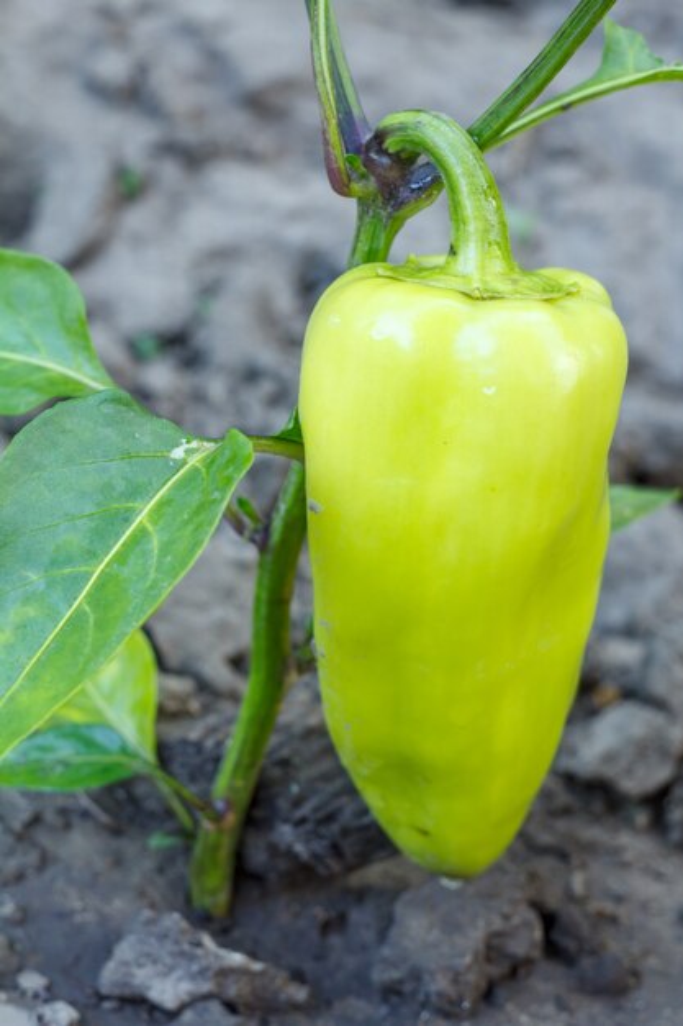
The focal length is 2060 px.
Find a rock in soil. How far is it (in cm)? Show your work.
Position in the image: (192, 971)
Opposite edges: (112, 954), (310, 995)
Size in pixels = √((310 - 112)² + (995 - 954)²) = 202 px
Physical size ≈ 4.0 cm
Distance from the camera = focal length × physical size / size in pixels = 2060 × 4.0 / 202 = 40.8 cm
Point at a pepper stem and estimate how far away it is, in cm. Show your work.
Position in the image: (467, 213)
Opposite edges: (408, 110), (510, 297)
Size in pixels = √((510 - 408)² + (297 - 110)²) = 213 px
Physical size ≈ 3.6 cm
Distance from the camera = focal length × physical size / size in pixels = 2060 × 3.6 / 213 = 34.8 cm
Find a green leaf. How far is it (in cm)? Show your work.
Position in the image: (637, 503)
Opposite edges: (611, 508), (678, 492)
Size in pixels = √((678 - 611)² + (508 - 492)²) = 69 px
Physical size ≈ 1.5 cm
Distance from the camera = focal length × physical size / size in pixels = 2060 × 1.5 / 69 = 44.8 cm
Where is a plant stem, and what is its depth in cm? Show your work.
Position in the image: (264, 649)
Opposite edges: (205, 910), (372, 207)
Size in pixels = √((372 - 205)² + (910 - 207)²) = 723 px
Physical size ≈ 14.1 cm
Distance from the camera = focal length × physical size / size in pixels = 2060 × 14.1 / 723 = 40.2 cm
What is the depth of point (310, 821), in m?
0.437
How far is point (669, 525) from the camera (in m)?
0.567
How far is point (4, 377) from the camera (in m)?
0.396
